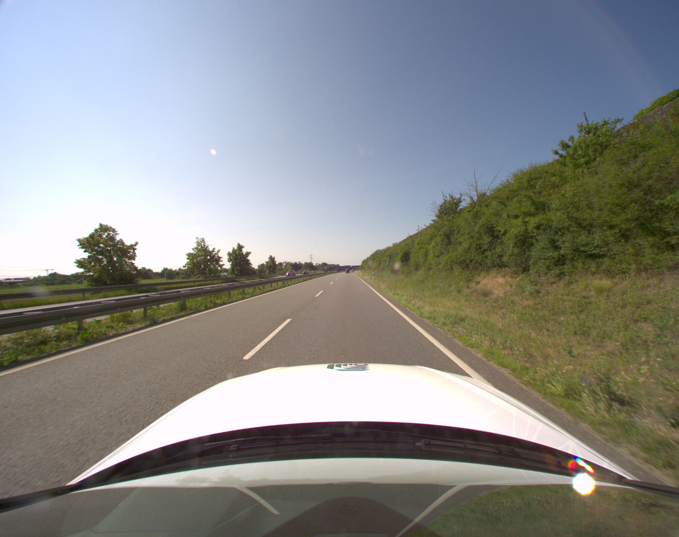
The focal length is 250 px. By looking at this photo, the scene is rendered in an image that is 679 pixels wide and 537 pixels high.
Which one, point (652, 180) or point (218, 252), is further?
point (218, 252)

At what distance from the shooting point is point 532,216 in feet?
30.1

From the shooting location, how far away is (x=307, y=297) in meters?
13.9

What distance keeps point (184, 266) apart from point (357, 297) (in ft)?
111

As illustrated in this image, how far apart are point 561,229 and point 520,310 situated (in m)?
3.12

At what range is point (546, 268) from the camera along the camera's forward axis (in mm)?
8817

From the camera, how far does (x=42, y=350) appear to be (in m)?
5.47

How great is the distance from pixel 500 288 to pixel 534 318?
10.9 ft

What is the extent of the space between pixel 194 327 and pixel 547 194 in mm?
14537

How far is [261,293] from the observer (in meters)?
17.7

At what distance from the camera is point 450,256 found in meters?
14.1

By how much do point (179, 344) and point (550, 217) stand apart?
37.9 ft

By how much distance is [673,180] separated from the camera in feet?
17.7

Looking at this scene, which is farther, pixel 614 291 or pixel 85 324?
pixel 85 324

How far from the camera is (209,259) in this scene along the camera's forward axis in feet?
124

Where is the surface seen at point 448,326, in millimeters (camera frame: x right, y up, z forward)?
(2483, -1401, 6036)

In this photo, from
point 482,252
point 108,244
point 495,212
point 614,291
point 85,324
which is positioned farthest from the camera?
point 108,244

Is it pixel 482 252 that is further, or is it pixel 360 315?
pixel 482 252

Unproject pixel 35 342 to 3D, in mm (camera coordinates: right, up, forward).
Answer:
(-6720, -1619, 5524)

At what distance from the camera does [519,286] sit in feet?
30.3

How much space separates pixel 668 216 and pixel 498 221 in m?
6.01

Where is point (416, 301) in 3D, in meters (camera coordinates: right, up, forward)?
(2.65, -1.24, 9.26)

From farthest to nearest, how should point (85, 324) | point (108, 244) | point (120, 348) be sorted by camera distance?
point (108, 244)
point (85, 324)
point (120, 348)
